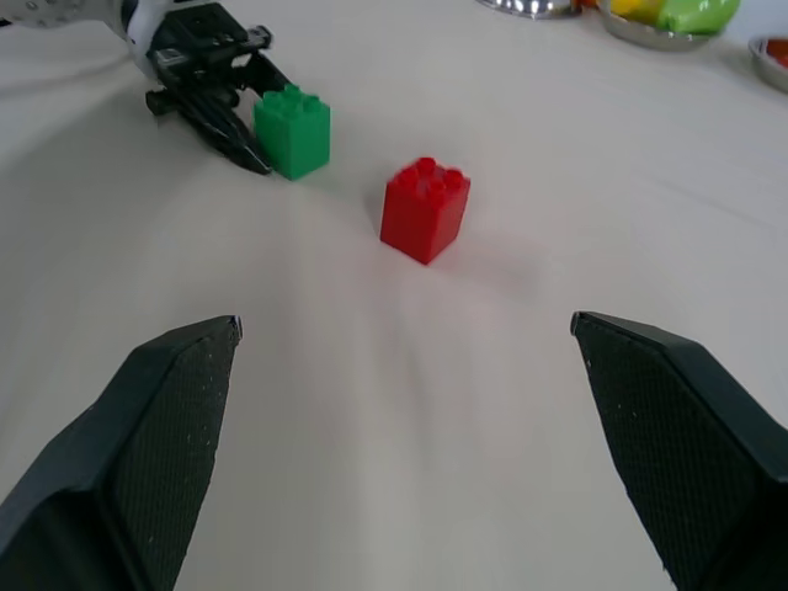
1. Is the x-value of the red cube at (427, 193) larger than that of the green cube at (291, 117) in the image?
a. yes b. no
a. yes
2. Sweeping the red cube at (427, 193) away from the green cube at (291, 117) means moving it which way in the image, right or left?
a. left b. right
b. right
